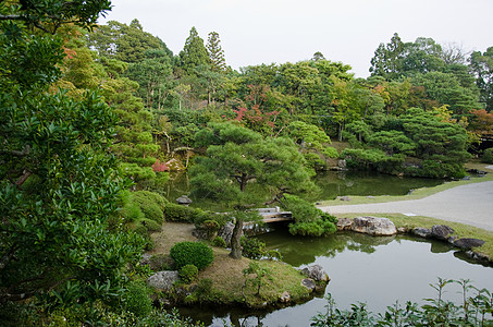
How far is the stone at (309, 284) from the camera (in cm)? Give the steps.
Edge pixels: (302, 279), (315, 289)
True span ≈ 33.4 cm
Span in the image = sqrt((315 - 302)^2 + (289 - 279)^2) = 16 px
Focal length ≈ 330 px
Depth = focal length * true span / span in the image = 330 * 33.4 / 16 = 688.9 cm
